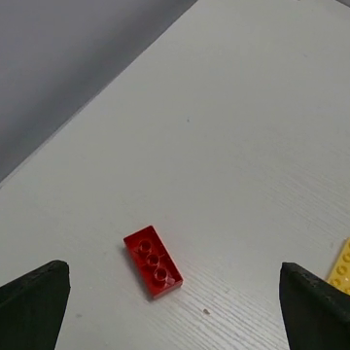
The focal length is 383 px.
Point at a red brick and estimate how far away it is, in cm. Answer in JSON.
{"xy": [153, 263], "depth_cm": 36.8}
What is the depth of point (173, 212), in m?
0.41
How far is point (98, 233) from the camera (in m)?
0.39
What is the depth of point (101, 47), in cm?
48.4
